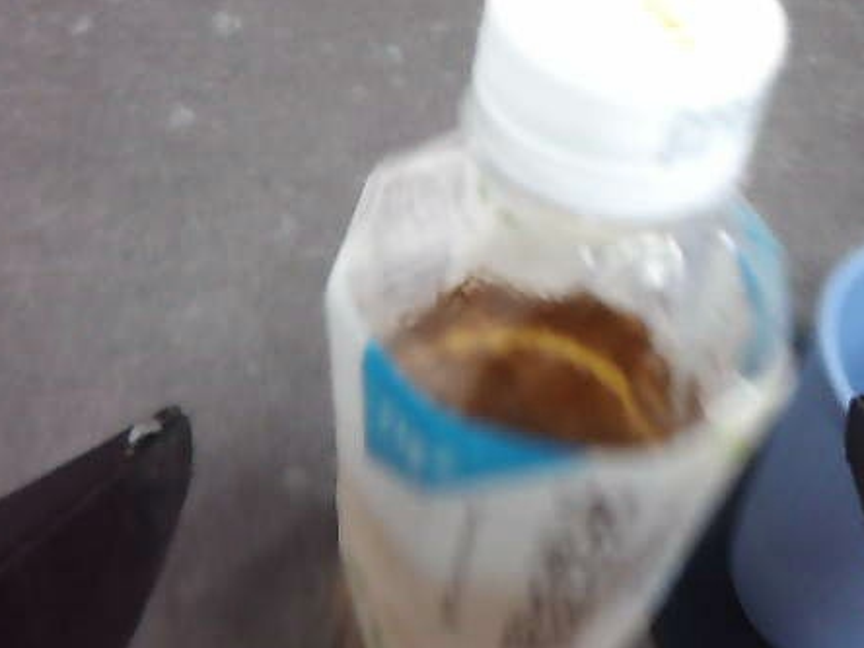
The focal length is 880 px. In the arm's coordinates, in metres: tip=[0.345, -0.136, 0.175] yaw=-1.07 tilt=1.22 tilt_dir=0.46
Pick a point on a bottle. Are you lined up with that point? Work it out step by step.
Bottle: pixel (557, 316)
Spot straight below the gripper: (530, 428)
Error right in the picture ≈ 0.001 m
Error up in the picture ≈ -0.003 m
Picture right, in the arm's axes = (cos(yaw), sin(yaw)) = (cos(-1.07), sin(-1.07)) = (0.480, -0.877)
Picture up, in the arm's axes = (-sin(yaw), cos(yaw)) = (0.877, 0.480)
Move = error right × picture right + error up × picture up = 0.001 × (0.480, -0.877) + (-0.003) × (0.877, 0.480) = (-0.002, -0.002) m
Goal = tip + move = (0.345, -0.136) + (-0.002, -0.002) = (0.343, -0.138) m
Distance to move = √((-0.002)² + (-0.002)²) = 0.003 m
Lined up (within 0.02 m)? 0.003 < 0.02, so yes
